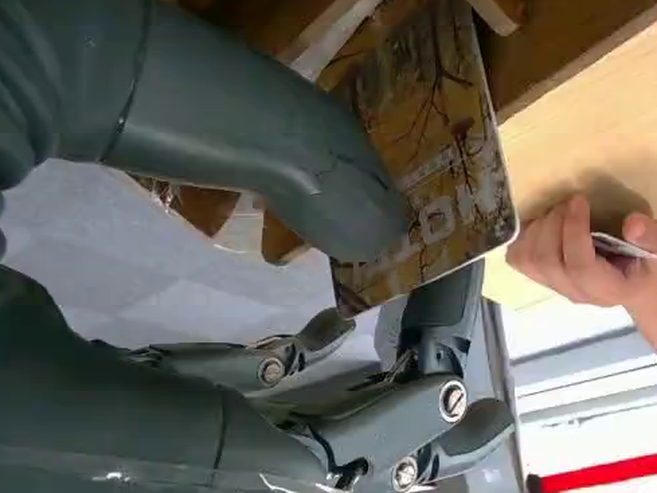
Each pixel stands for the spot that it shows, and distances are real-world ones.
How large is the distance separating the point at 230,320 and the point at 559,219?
2229 mm

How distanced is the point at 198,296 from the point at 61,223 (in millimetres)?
604

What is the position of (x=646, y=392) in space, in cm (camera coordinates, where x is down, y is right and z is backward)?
(84.7, 183.4, -311.1)

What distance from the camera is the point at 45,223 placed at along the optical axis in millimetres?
1819

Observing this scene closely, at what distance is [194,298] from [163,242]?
424 mm

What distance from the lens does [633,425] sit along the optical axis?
3.184 metres

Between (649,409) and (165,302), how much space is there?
2713 mm

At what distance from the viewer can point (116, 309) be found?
2.369m

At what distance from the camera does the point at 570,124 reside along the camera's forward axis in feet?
1.067

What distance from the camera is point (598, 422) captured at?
3.361m

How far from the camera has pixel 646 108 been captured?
0.313 meters

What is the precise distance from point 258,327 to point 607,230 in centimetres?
224.3

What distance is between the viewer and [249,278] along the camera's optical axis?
2165mm

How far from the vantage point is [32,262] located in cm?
202.3

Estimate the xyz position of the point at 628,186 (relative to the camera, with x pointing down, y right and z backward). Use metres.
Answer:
(-0.043, 0.212, -0.389)

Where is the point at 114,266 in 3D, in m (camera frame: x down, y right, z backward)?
(0.070, -0.709, -2.065)

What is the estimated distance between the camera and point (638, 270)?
1.341ft
